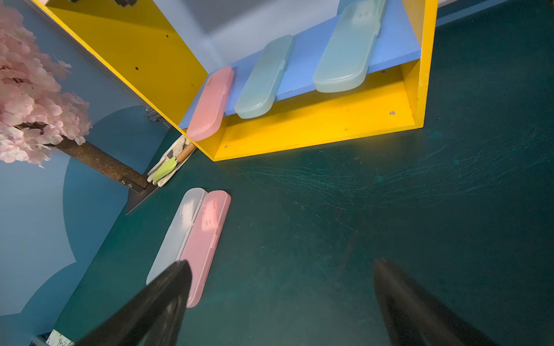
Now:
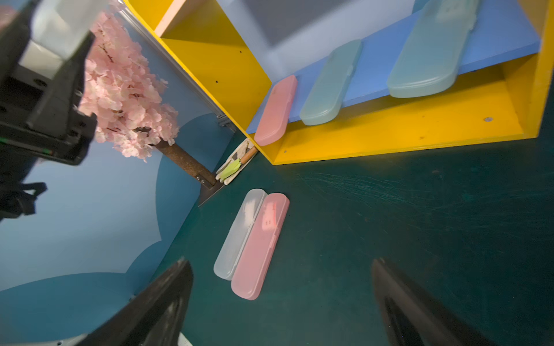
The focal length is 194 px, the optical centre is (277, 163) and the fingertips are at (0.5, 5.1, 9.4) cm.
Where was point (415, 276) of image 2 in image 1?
[341, 252]
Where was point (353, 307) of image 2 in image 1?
[291, 291]
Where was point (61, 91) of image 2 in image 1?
out of view
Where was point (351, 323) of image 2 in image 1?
[290, 306]
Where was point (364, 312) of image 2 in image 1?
[300, 294]
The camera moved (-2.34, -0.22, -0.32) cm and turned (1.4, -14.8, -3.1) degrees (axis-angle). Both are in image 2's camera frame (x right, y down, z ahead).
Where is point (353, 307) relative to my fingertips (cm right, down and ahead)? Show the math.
Match in image 1: (291, 291)
Lens distortion: small, but non-square pixels can throw off triangulation
Depth ~ 28.5 cm
Right of the camera ~ 11.2 cm
Down from the camera ~ 19.9 cm
From the fingertips = (right, down, depth) - fingertips = (11.2, 19.9, 28.5) - (0.5, 5.1, 9.4) = (10.7, 14.8, 19.1) cm
Is that point where the fingertips would close? no
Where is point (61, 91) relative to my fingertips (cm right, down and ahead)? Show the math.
Match in image 1: out of view, so can't triangulate
Depth ~ 16.8 cm
Right of the camera ~ -18.8 cm
Down from the camera ~ -5.7 cm
From the fingertips = (right, down, depth) - fingertips = (-18.8, -5.7, 16.8) - (0.5, 5.1, 9.4) = (-19.3, -10.8, 7.4) cm
Is that point where the fingertips would close? no
